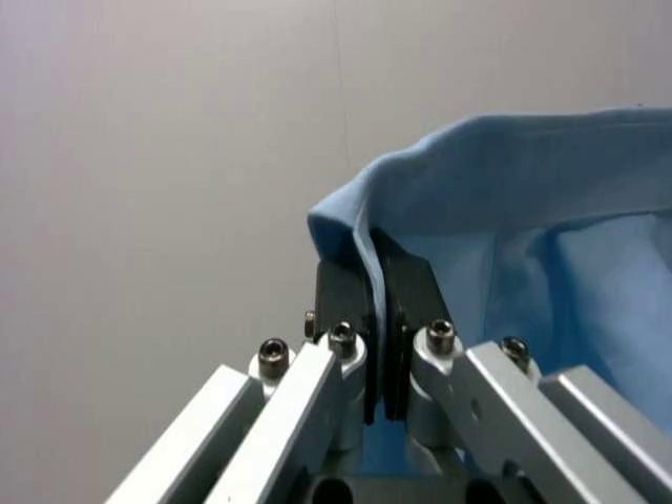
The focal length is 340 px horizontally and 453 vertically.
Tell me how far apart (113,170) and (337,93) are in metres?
0.492

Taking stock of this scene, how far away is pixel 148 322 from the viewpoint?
64.3cm

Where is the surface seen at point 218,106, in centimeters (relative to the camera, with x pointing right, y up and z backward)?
(-25.1, 24.2, -74.6)

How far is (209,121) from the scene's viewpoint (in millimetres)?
736

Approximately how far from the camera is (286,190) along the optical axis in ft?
2.368

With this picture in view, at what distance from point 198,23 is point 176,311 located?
1.648 feet

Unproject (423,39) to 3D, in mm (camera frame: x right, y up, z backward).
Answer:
(223, 397, -837)

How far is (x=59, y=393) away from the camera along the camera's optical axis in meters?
0.600

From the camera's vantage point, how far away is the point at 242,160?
72.6cm

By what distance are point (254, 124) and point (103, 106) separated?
319 mm

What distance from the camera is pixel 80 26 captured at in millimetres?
750

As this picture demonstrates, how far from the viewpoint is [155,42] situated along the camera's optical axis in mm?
764

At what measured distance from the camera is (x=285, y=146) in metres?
0.744

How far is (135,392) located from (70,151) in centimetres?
39.6

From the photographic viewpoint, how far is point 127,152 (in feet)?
2.302

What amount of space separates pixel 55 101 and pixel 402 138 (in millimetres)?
749

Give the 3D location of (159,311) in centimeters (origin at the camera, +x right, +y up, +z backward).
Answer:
(-33.4, -8.3, -65.0)

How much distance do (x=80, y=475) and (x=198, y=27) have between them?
71.6 centimetres
